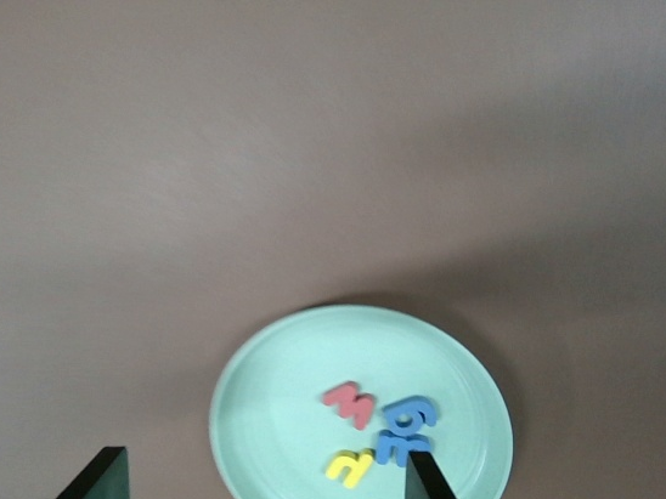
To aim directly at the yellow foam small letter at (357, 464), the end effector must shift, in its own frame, down.
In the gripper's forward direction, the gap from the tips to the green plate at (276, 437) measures 18 cm.
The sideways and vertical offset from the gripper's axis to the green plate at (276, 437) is 1 cm to the left and 6 cm down.
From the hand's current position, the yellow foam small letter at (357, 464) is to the right.
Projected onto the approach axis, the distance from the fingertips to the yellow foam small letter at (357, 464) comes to 17 cm.
